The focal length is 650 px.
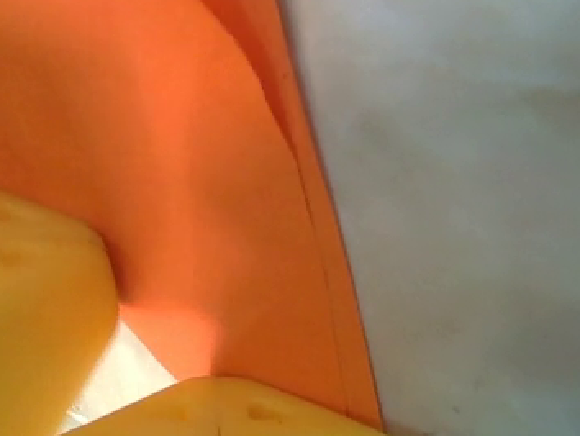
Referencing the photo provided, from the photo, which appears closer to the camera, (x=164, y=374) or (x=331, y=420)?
(x=331, y=420)

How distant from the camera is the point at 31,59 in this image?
0.082 metres

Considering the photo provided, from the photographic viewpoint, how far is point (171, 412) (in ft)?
0.264

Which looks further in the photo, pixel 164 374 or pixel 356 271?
pixel 164 374

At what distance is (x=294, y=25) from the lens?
0.066m

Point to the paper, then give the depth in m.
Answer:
[74, 79], 0.080 m

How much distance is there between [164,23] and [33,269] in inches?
1.42

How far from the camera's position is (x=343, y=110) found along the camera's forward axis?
2.67 inches

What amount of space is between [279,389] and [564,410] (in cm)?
3.3

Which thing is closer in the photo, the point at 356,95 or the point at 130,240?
the point at 356,95

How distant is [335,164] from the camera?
7.1 centimetres

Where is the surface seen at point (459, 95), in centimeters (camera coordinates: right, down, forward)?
(1.6, -1.1, 6.1)

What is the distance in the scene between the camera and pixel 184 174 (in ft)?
0.253

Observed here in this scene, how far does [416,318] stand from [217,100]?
3.3 centimetres

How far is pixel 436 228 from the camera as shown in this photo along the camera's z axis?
0.224ft

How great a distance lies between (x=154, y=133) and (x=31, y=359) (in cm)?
3.3

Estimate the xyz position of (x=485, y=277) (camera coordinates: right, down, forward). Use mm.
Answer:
(19, 6, 68)

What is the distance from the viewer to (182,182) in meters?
0.078
